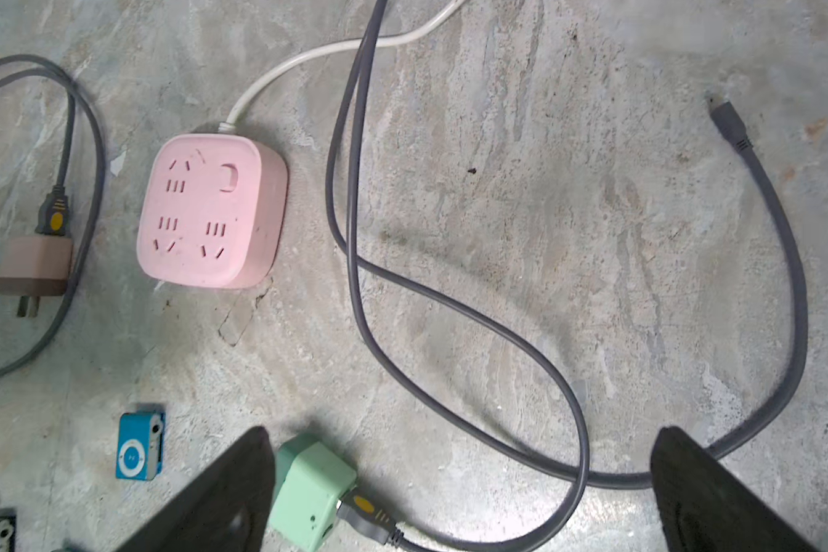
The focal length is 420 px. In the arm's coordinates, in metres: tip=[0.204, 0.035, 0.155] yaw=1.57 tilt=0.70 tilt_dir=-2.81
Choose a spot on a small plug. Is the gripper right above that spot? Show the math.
Small plug: pixel (369, 519)
Spot straight below the gripper: (527, 362)
Error right in the picture ≈ -0.090 m
Error up in the picture ≈ -0.082 m
Picture right, in the arm's axes = (cos(yaw), sin(yaw)) = (cos(1.57), sin(1.57)) = (0.001, 1.000)
Picture up, in the arm's axes = (-sin(yaw), cos(yaw)) = (-1.000, 0.001)
Move = error right × picture right + error up × picture up = -0.090 × (0.001, 1.000) + (-0.082) × (-1.000, 0.001) = (0.082, -0.090) m
Target = tip + move = (0.204, 0.035) + (0.082, -0.090) = (0.286, -0.055) m
Length of the move = √(0.082² + (-0.090)²) = 0.122 m
Lined up (within 0.02 m)? 0.122 ≥ 0.02, so no
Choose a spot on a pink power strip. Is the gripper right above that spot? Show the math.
Pink power strip: pixel (209, 226)
Spot straight below the gripper: (527, 362)
Error right in the picture ≈ -0.211 m
Error up in the picture ≈ 0.077 m
Picture right, in the arm's axes = (cos(yaw), sin(yaw)) = (cos(1.57), sin(1.57)) = (0.001, 1.000)
Picture up, in the arm's axes = (-sin(yaw), cos(yaw)) = (-1.000, 0.001)
Move = error right × picture right + error up × picture up = -0.211 × (0.001, 1.000) + 0.077 × (-1.000, 0.001) = (-0.077, -0.211) m
Target = tip + move = (0.204, 0.035) + (-0.077, -0.211) = (0.127, -0.176) m
Length of the move = √((-0.077)² + (-0.211)²) = 0.225 m
Lined up (within 0.02 m)? 0.225 ≥ 0.02, so no
